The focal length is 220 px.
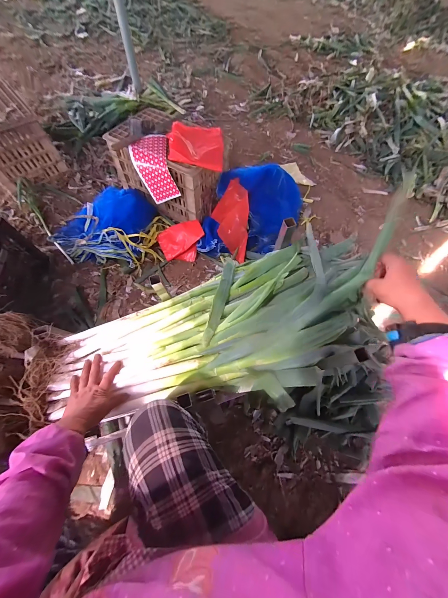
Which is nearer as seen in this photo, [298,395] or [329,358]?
[329,358]

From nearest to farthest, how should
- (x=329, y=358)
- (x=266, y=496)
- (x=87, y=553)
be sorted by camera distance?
(x=87, y=553) < (x=329, y=358) < (x=266, y=496)

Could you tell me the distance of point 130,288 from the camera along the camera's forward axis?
38.88 inches

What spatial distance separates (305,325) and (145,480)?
37.9cm

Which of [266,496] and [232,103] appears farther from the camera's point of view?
[232,103]

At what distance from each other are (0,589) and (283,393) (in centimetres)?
47.8

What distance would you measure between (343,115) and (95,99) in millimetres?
1775

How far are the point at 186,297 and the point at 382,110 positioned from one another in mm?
1918

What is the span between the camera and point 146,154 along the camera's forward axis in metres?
0.897

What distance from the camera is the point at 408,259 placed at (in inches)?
45.07

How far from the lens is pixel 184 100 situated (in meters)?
1.627

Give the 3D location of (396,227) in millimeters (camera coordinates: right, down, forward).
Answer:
(994, -415, 1248)

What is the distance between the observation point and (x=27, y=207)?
43.50 inches

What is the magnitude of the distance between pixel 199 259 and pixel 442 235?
1.391 meters

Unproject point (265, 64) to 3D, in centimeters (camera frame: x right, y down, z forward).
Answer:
(38.2, -217.4, 200.1)

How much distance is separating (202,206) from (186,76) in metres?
1.624

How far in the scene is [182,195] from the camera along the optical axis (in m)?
0.967

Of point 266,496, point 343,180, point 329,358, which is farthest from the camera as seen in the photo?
point 343,180

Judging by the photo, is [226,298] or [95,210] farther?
[95,210]

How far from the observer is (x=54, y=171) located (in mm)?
1179

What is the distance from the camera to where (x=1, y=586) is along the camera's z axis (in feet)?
0.720

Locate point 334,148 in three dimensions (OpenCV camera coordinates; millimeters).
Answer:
(765, -1036, 1491)

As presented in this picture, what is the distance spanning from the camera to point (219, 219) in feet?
3.140
